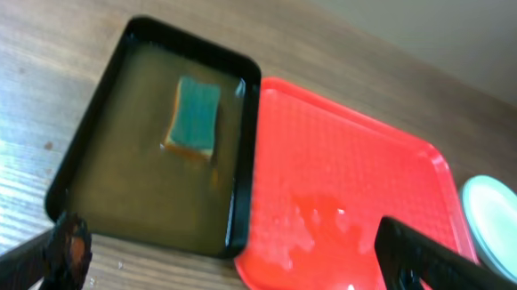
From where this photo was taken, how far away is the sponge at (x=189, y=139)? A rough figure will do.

Approximately 33 cm.

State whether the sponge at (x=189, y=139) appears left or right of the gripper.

Left.

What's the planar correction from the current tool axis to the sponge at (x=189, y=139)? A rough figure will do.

Left 5 cm, down 8 cm.

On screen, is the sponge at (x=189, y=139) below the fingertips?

No.

